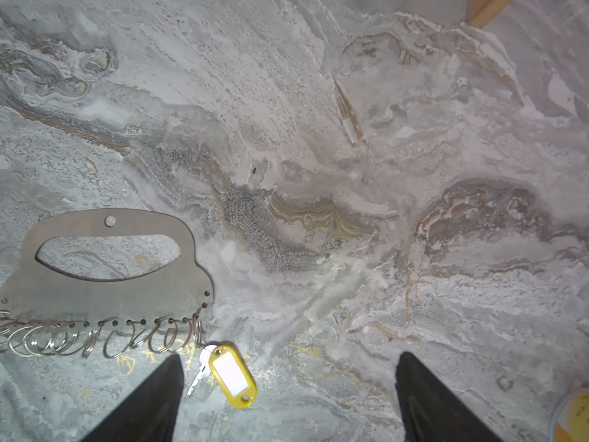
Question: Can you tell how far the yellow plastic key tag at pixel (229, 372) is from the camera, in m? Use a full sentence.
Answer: The z-distance from the camera to the yellow plastic key tag at pixel (229, 372) is 0.20 m.

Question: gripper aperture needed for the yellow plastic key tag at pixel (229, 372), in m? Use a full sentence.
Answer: The width across the yellow plastic key tag at pixel (229, 372) works out to 0.02 m.

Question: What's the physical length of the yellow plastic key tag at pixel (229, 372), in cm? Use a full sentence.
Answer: End to end, the yellow plastic key tag at pixel (229, 372) spans about 5 cm.

